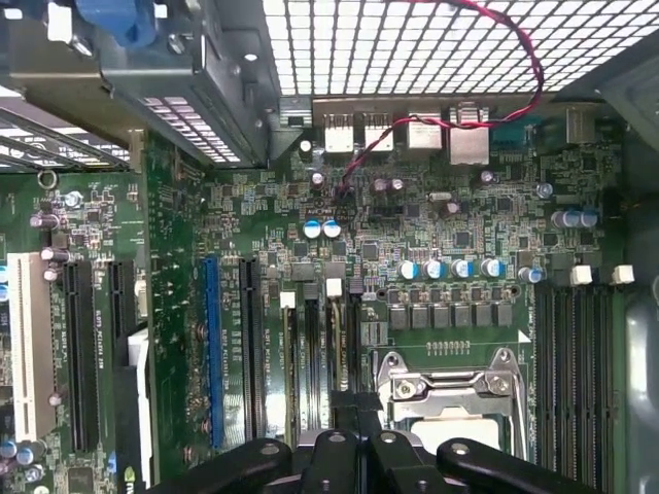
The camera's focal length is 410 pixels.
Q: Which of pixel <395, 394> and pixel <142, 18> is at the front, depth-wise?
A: Pixel <142, 18>
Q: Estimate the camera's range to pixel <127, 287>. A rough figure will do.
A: 19 centimetres
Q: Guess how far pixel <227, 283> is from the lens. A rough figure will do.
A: 20 centimetres
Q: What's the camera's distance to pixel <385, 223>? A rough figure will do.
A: 20 centimetres
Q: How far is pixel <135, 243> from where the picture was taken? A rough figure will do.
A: 20 centimetres
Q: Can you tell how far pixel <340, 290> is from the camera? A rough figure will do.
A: 18 centimetres
